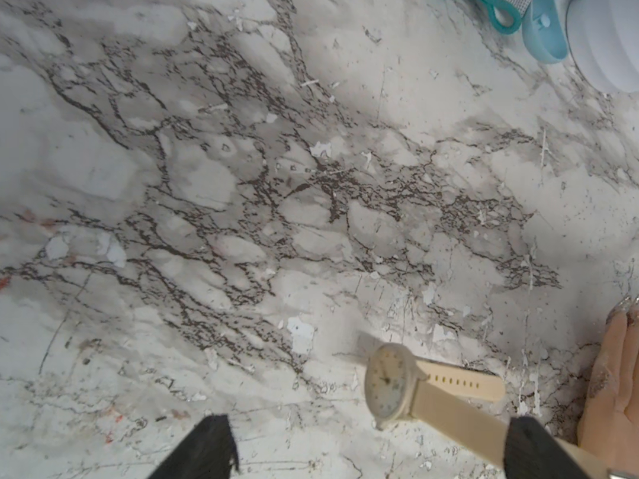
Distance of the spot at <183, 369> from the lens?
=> About 18.3 centimeters
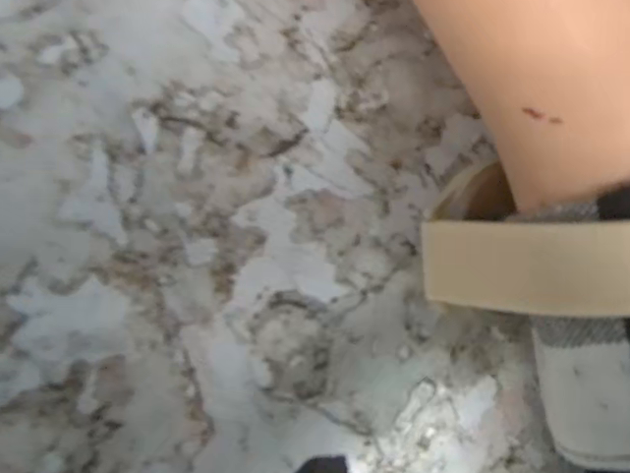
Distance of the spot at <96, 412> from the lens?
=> About 13.4 centimeters
